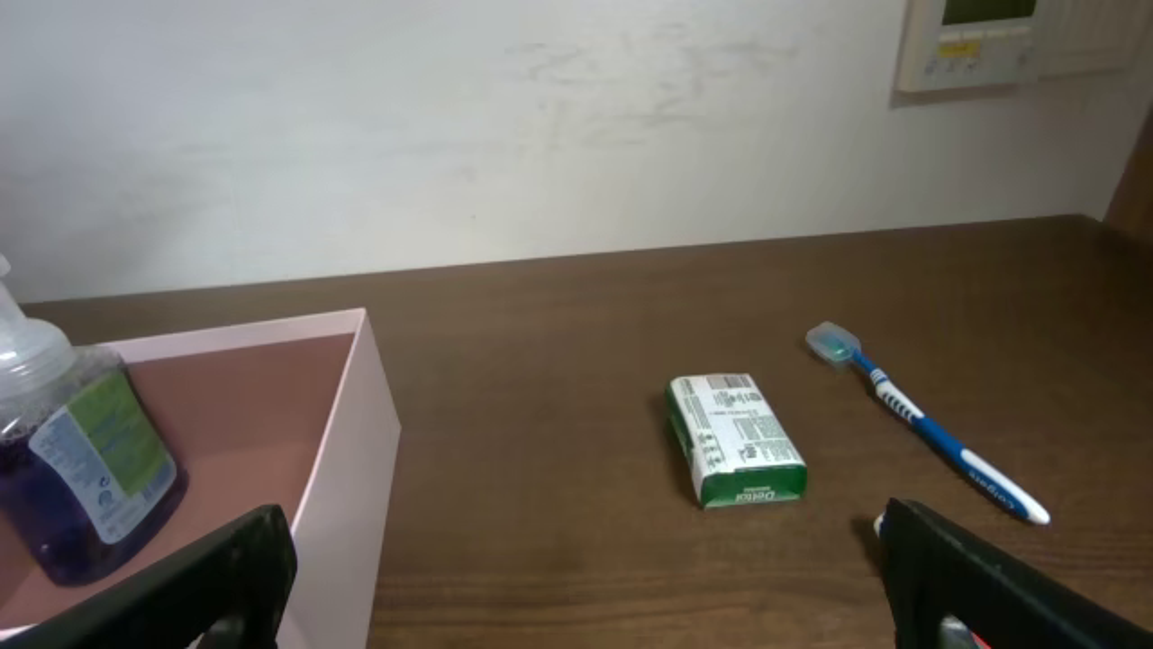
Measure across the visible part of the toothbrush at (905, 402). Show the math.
Actual span ≈ 18.6 cm
Opposite edges: (815, 328), (1049, 520)
Span in pixels = √((1049 - 815)² + (520 - 328)²) = 303 px
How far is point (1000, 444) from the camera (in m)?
0.339
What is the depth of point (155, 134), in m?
0.554
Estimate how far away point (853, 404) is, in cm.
38.0
